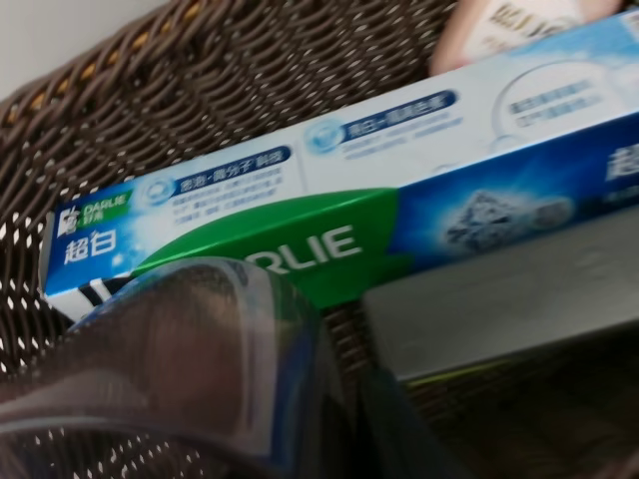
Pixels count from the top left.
Query: need distance the blue-green toothpaste box at pixel column 329, row 209 to pixel column 371, row 257
Use m. Return JSON.
Result: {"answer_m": 0.033}
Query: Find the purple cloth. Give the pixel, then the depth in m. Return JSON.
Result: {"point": null, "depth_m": null}
